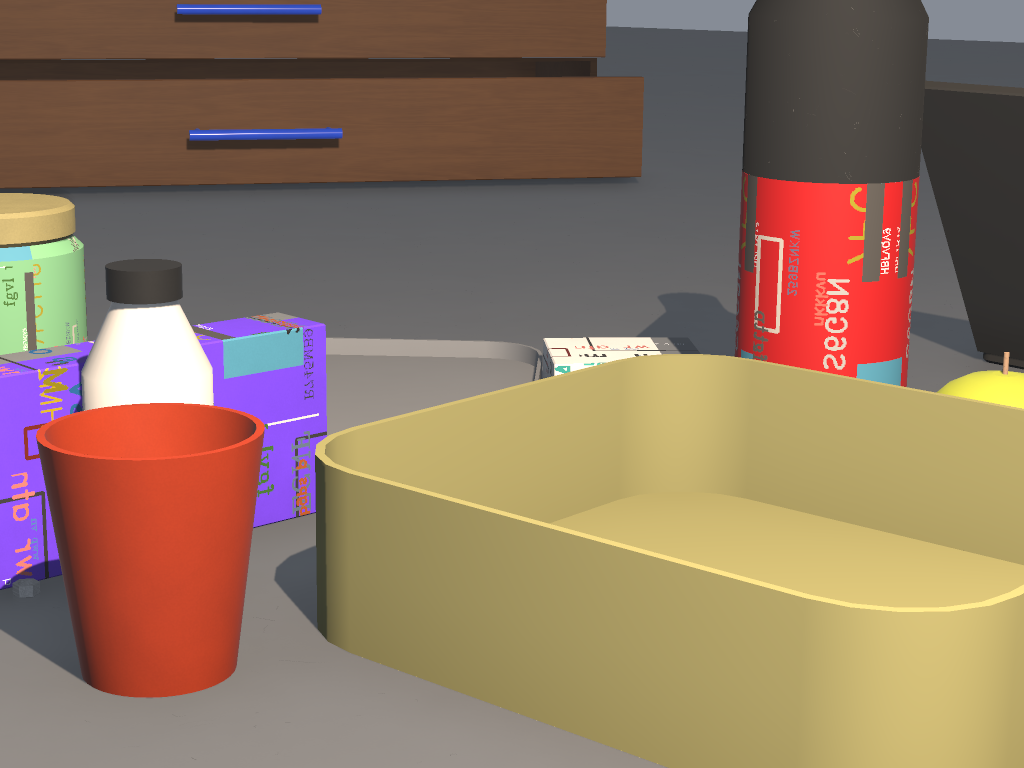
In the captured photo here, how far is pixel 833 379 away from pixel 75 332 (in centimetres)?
34.7

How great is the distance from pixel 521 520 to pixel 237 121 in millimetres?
1403

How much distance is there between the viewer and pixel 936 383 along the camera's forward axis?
3.867 feet

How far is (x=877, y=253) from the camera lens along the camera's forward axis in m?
0.918

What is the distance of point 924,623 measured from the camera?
0.570m

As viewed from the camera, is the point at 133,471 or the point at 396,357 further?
the point at 396,357

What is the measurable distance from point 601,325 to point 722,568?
0.540 m

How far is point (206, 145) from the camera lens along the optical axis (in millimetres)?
1985

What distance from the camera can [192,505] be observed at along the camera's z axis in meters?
0.660

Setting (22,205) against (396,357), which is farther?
(396,357)

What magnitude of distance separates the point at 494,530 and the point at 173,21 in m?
1.552

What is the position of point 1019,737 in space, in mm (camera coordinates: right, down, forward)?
(162, 113, 602)

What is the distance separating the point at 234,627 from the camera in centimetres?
69.5

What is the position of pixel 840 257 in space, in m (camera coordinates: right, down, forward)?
(0.159, -0.061, 0.914)

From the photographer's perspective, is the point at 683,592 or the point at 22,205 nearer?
the point at 683,592

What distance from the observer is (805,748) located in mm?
590

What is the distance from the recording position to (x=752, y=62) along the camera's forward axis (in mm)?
926
